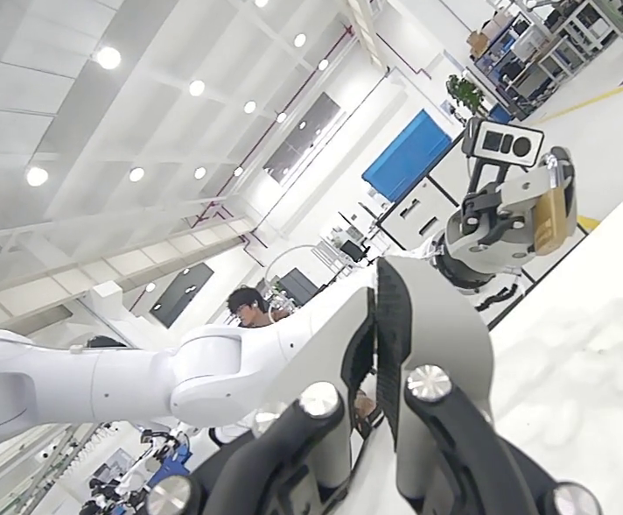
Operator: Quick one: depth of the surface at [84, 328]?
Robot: 5725 mm
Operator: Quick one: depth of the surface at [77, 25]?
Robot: 3432 mm
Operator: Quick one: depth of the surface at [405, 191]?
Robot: 2049 mm
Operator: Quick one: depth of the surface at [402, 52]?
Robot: 6257 mm
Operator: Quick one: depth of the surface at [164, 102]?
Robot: 4942 mm
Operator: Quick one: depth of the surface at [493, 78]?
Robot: 5864 mm
